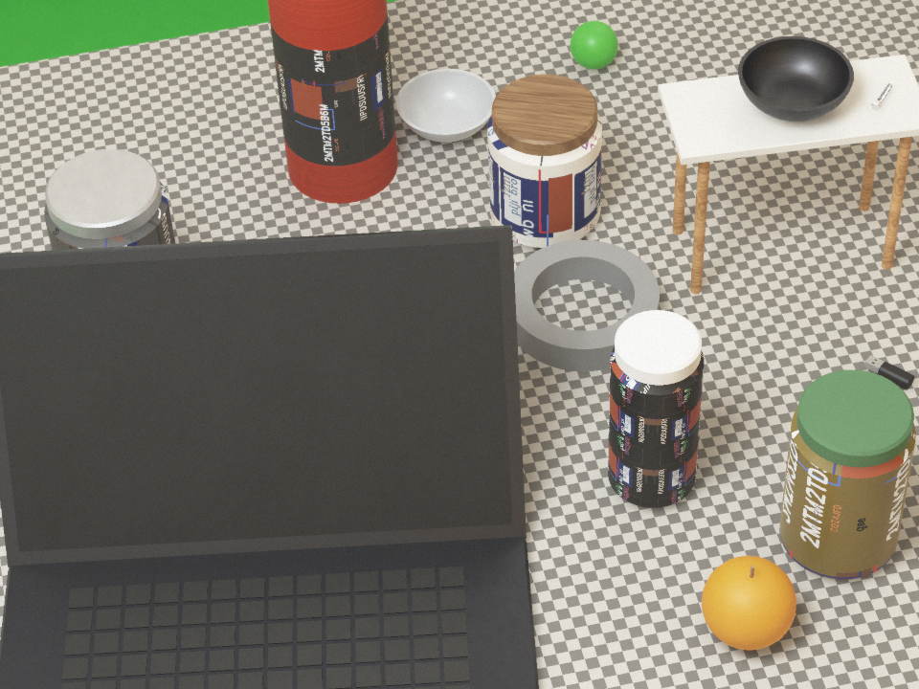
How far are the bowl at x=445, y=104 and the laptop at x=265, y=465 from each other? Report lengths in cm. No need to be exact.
45 cm
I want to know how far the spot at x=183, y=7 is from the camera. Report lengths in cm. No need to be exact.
336 cm
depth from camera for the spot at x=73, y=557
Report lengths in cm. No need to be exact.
153 cm
